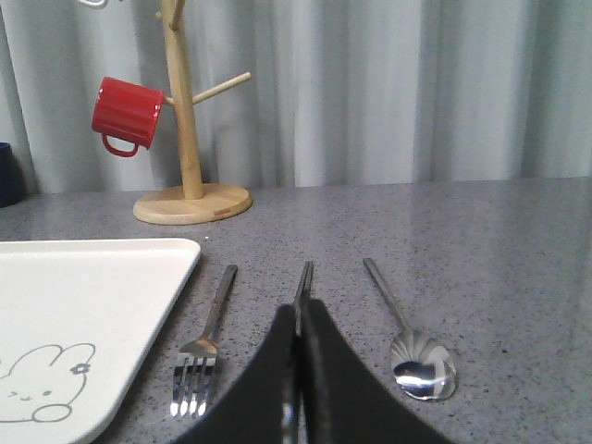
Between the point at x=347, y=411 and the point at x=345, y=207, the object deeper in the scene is the point at x=345, y=207.
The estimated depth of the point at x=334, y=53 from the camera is sixty-two centimetres.
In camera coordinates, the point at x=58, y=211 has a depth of fifty-nine centimetres.
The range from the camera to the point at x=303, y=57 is sixty-one centimetres.
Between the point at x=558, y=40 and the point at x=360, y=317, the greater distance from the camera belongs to the point at x=558, y=40.
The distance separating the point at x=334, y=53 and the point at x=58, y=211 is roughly forty-two centimetres.
